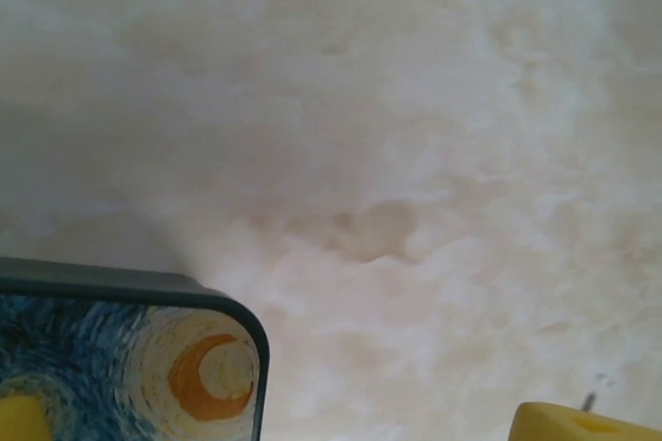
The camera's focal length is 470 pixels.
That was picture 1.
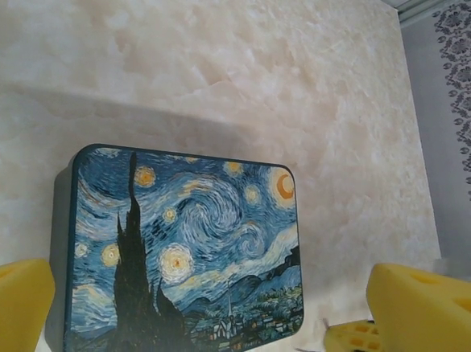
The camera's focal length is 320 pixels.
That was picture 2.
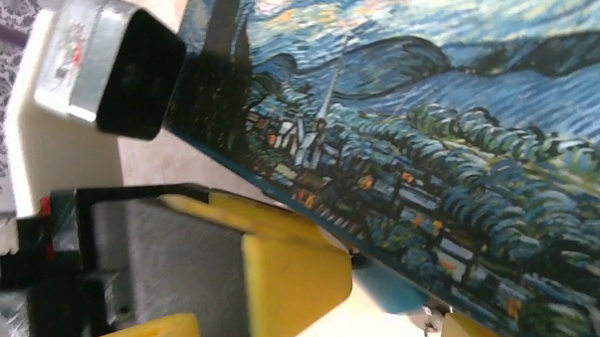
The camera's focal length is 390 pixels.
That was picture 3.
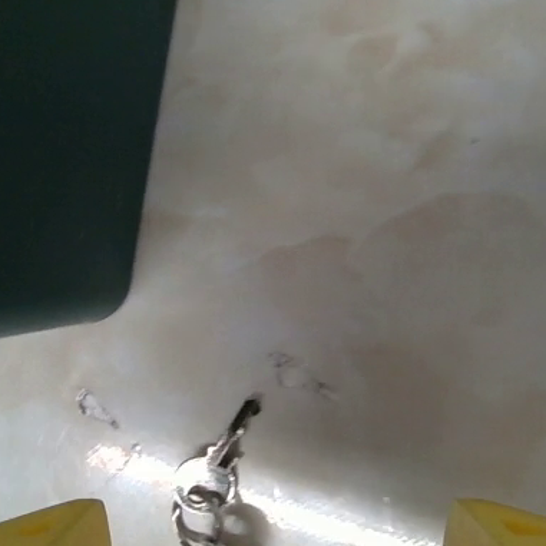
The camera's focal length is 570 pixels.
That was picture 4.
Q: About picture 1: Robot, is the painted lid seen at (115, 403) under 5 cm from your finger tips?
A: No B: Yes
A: B: Yes
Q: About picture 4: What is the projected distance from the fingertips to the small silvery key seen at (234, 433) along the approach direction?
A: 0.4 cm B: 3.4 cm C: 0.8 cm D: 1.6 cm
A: B: 3.4 cm
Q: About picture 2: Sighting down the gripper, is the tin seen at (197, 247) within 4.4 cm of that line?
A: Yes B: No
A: B: No
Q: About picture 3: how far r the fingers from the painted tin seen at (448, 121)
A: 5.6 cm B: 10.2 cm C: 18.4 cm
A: A: 5.6 cm
